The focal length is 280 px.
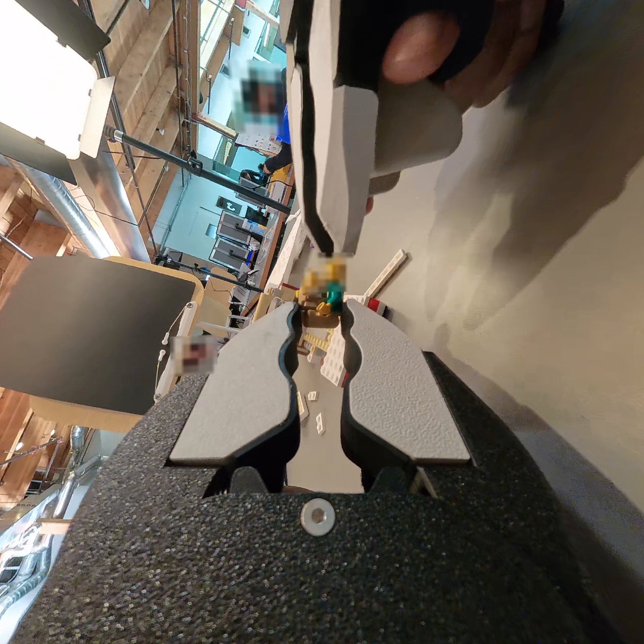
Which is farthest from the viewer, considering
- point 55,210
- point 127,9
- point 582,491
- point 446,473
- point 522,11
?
point 127,9

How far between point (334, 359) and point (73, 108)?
861mm

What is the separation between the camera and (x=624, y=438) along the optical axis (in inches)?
3.04

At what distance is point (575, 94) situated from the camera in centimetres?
12.2

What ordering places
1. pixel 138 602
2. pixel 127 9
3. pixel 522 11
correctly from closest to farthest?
pixel 138 602, pixel 522 11, pixel 127 9

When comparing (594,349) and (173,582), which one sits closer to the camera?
(173,582)

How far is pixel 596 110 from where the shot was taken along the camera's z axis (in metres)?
0.112

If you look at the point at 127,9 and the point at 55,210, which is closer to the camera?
the point at 55,210

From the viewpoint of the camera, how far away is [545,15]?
132 mm

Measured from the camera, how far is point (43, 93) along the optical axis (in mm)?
576

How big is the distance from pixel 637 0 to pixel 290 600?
0.218m

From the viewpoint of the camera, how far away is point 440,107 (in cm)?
10.9

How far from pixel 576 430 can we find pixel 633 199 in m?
0.077

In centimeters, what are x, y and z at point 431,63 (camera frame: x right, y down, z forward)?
(3.7, -8.7, 9.6)

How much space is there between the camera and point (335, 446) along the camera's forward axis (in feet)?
0.691

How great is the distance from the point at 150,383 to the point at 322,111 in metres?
0.592

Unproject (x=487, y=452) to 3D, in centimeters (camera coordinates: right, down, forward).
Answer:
(3.8, 3.0, 6.4)

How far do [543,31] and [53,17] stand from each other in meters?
0.864

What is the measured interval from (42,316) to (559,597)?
82.2 cm

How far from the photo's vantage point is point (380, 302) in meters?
0.194

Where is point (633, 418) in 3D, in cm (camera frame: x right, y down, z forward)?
(8.5, 2.6, 7.7)

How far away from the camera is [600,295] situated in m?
0.092
